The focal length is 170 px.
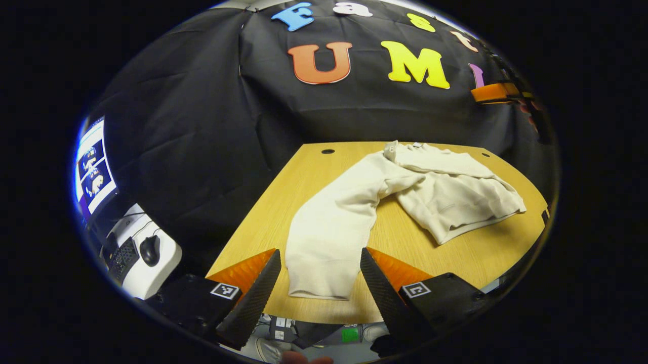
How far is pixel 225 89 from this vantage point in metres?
0.507

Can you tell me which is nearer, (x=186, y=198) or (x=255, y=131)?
(x=186, y=198)

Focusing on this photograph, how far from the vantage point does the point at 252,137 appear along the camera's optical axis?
716 millimetres

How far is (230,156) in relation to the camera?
637 mm

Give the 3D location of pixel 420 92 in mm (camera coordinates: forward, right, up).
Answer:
(548, 464, 501)

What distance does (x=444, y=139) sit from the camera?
2.148ft

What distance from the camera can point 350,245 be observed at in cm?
20.4

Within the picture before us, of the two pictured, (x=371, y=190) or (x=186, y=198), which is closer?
(x=371, y=190)

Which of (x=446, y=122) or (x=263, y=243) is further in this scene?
(x=446, y=122)

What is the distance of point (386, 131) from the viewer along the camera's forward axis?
69.8 centimetres

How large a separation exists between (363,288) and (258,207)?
0.261 m

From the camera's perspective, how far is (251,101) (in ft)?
2.106

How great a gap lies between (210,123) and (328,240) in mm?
687

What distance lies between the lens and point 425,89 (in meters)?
0.531

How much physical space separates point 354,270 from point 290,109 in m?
0.765

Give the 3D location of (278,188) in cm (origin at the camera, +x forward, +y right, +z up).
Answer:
(38.0, -11.0, -1.0)

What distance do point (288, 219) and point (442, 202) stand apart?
0.919ft

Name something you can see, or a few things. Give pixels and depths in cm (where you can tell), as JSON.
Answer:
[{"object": "cream garment", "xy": [455, 197], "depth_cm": 22.8}, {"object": "outstretched sleeve", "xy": [329, 237], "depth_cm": 21.8}, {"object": "worktop", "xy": [273, 202], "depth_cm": 33.1}, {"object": "mouse", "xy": [150, 249]}, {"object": "monitor", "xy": [93, 167]}]
